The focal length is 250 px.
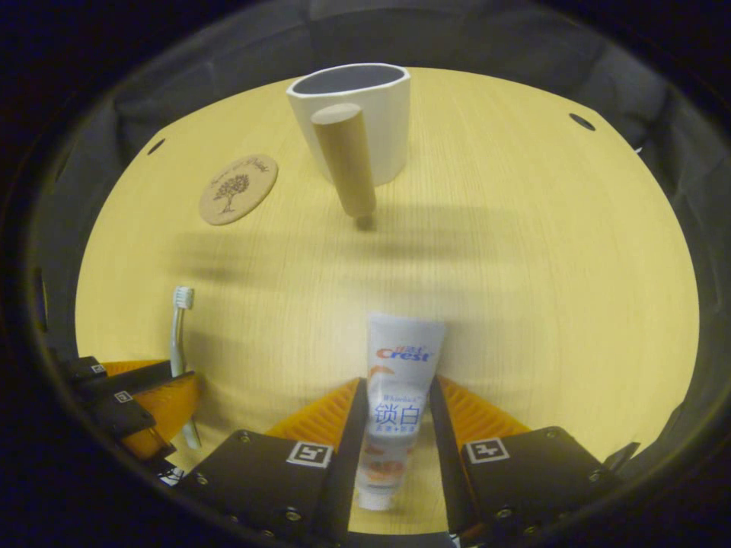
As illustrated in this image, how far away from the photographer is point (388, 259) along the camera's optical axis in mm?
161

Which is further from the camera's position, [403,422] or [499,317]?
[499,317]

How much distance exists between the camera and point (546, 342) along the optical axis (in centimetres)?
12.6

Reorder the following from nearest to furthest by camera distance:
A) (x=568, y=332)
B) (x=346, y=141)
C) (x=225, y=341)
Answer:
(x=346, y=141) → (x=568, y=332) → (x=225, y=341)

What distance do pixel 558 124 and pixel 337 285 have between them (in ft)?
1.217

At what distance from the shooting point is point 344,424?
0.090 metres

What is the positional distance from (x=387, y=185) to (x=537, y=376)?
19.5 centimetres

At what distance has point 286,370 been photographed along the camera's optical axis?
0.484ft

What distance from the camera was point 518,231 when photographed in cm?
15.3

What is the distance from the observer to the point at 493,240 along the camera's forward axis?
6.07 inches

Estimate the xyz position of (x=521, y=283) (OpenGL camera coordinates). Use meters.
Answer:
(0.105, -0.007, -0.142)

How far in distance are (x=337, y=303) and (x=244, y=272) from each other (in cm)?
8.2

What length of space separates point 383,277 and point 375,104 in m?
0.122

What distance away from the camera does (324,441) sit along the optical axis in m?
0.075

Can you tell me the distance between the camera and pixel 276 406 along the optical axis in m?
0.140

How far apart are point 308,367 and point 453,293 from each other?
0.356 ft

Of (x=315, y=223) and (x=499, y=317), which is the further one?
(x=315, y=223)

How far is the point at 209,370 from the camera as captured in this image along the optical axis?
153mm

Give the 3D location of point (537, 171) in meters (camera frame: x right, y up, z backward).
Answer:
(0.156, 0.112, -0.168)

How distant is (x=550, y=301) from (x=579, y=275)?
42 millimetres

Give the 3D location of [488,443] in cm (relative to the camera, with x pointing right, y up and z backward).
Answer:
(4.1, -6.9, -5.8)

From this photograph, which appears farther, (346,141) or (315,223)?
(315,223)

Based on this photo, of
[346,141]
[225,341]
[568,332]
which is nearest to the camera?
[346,141]
